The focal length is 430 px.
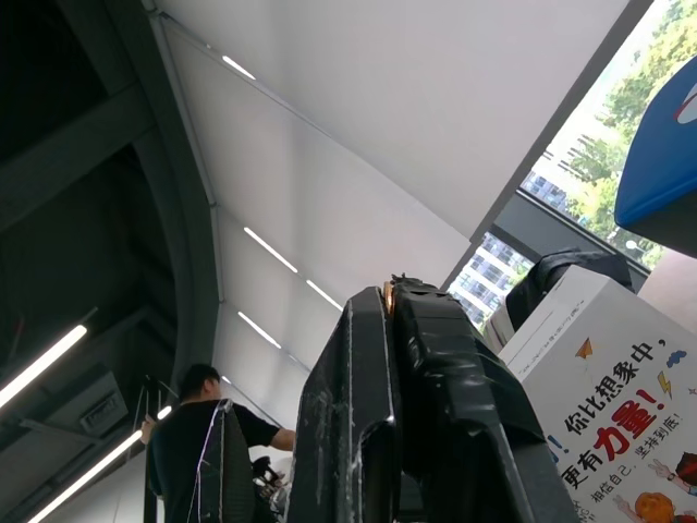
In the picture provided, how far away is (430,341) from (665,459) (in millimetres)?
247

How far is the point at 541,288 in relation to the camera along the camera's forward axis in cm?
85.4

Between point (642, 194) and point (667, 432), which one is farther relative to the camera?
point (642, 194)

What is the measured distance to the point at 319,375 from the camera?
7.1cm

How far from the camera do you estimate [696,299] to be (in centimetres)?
41.7

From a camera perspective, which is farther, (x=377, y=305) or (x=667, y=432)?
(x=667, y=432)

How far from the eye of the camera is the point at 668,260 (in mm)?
546

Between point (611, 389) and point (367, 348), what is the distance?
23.5 cm

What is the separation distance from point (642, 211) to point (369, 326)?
39.8cm

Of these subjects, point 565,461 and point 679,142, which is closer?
point 565,461

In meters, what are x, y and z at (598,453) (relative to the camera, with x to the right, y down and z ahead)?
(0.148, 0.109, 0.246)

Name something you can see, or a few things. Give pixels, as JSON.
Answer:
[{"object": "person", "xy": [202, 437]}]

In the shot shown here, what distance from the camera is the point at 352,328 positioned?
75mm

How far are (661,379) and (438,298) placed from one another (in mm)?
222

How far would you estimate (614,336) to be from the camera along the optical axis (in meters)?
0.240

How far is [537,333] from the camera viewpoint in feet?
0.996

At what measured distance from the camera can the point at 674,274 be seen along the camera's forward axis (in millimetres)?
497

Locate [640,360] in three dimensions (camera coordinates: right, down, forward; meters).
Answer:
(0.165, 0.052, 0.235)
